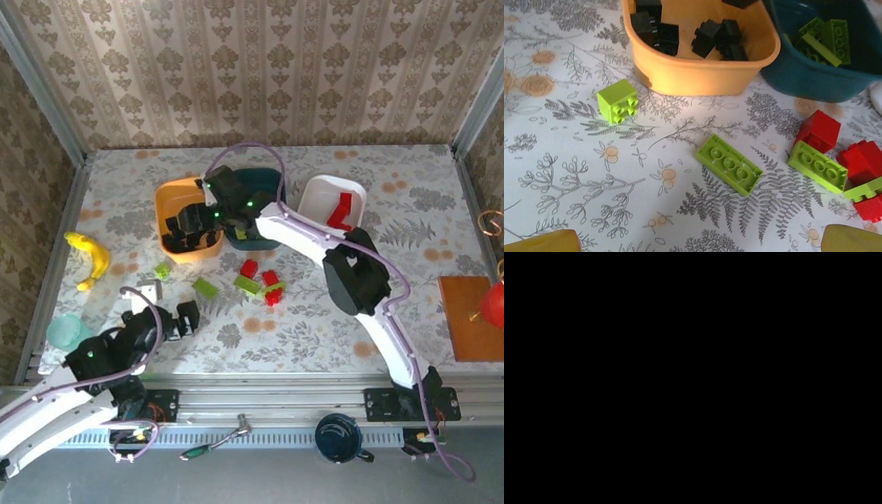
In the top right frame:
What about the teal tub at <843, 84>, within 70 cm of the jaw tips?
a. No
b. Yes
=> b
